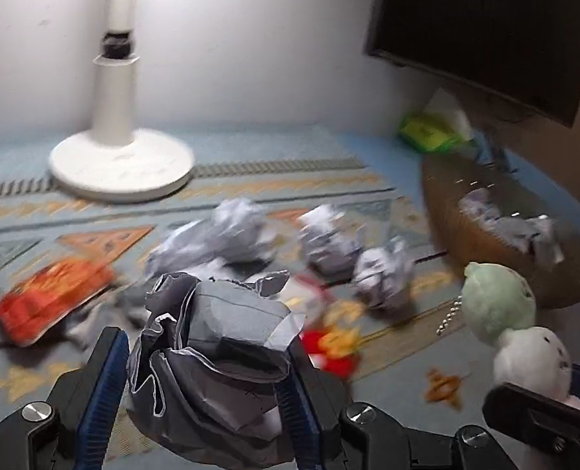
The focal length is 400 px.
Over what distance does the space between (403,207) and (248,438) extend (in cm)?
41.1

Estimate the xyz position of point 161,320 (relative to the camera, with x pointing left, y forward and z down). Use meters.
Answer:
(0.034, 0.100, 0.023)

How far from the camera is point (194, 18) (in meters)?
0.42

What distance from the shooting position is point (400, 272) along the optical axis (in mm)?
286

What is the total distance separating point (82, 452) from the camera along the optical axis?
0.203ft

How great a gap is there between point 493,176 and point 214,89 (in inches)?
15.67

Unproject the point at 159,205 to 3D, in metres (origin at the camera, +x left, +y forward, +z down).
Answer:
(0.120, 0.350, -0.028)

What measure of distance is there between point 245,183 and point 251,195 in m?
0.03

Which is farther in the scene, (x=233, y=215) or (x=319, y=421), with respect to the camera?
(x=233, y=215)

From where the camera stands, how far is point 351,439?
7.6cm

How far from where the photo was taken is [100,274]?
227 millimetres

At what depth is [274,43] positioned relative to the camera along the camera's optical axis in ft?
1.64

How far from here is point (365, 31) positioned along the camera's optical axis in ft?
1.84

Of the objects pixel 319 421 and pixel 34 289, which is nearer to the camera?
pixel 319 421

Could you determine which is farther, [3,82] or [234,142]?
[234,142]

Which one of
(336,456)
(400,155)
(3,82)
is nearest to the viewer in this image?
(336,456)

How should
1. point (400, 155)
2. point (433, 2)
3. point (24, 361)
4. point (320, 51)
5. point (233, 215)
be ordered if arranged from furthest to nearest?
point (400, 155) > point (320, 51) > point (433, 2) > point (233, 215) > point (24, 361)

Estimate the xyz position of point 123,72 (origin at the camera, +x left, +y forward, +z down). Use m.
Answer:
(0.161, 0.351, -0.167)

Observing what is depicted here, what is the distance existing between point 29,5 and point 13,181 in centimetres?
20.4

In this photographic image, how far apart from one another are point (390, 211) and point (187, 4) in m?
0.34

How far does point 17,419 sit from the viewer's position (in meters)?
0.06

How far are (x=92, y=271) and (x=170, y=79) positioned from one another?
320 mm

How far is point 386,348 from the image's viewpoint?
10.85 inches
